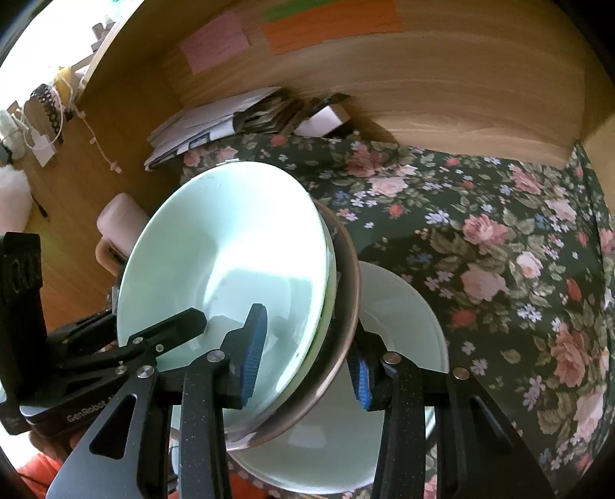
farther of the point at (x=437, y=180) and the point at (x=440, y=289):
The point at (x=437, y=180)
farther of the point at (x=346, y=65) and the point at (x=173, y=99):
The point at (x=173, y=99)
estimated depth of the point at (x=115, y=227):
28.8 centimeters
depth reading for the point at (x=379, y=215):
26.8 centimeters
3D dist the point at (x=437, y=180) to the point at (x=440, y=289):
17.6 centimeters
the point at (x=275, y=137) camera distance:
29.5 centimeters
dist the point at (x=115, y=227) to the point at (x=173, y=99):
31.7 centimeters
